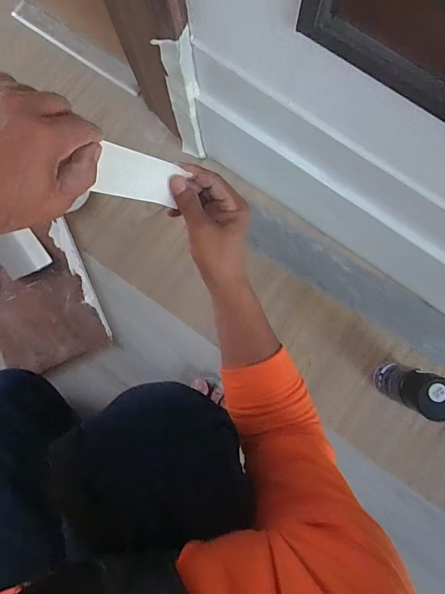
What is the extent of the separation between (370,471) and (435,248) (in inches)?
16.44

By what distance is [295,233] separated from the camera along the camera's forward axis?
28.67 inches

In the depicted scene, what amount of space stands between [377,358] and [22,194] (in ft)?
2.095

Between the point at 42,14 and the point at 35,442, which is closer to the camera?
the point at 35,442

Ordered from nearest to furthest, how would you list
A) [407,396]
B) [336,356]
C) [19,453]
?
[19,453], [407,396], [336,356]

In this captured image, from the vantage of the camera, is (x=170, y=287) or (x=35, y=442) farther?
(x=170, y=287)

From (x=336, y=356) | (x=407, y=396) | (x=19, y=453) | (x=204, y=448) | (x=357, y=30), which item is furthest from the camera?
(x=336, y=356)

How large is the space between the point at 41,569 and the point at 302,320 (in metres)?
0.508

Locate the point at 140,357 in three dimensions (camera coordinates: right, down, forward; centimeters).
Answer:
(-15.2, 11.2, 71.8)

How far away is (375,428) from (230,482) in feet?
1.414

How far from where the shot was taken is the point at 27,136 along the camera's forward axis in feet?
0.813

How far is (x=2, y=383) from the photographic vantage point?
58.6 cm

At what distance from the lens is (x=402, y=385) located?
0.589 m

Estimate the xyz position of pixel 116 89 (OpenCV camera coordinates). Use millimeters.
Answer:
(-210, -411, 749)

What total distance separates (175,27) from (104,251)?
16.70 inches

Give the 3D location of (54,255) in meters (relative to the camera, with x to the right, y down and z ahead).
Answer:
(-0.318, -0.079, 0.730)

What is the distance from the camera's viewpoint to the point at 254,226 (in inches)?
29.25

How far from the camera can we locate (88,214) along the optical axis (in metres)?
0.748

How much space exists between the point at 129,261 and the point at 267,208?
28.7 centimetres

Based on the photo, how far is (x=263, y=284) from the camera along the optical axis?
0.720 metres

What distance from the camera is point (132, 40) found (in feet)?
1.740

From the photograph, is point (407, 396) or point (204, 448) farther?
point (407, 396)

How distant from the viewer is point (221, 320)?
1.481 feet
